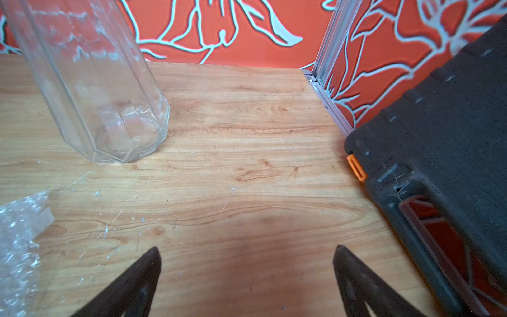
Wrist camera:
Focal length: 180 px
[request] What left/right and up/down correction puts the black case near <430, 149> dead ahead of the jaws?
[reply] Right by 0.17 m, up by 0.02 m
[request] If the end effector travels 0.05 m straight along where it's pointed, does it stop short of the black case near <430, 149>? Yes or no?
[reply] Yes
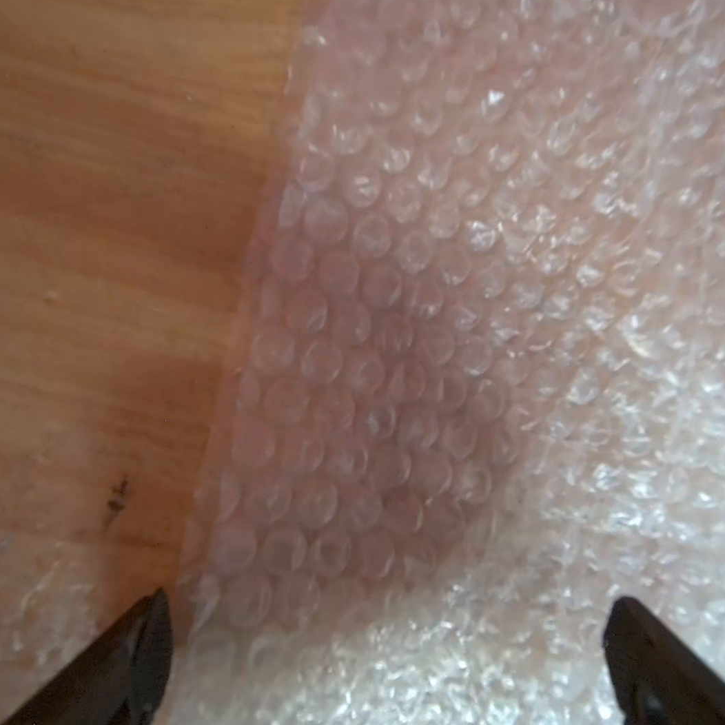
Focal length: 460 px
[request] What left/right and up/down correction puts the bubble wrap near <644, 330> dead ahead of the jaws?
[reply] Right by 0.06 m, up by 0.04 m
[request] If the end effector travels 0.06 m straight along where it's pointed, does it stop short of the bubble wrap near <644, 330>? Yes or no?
[reply] No
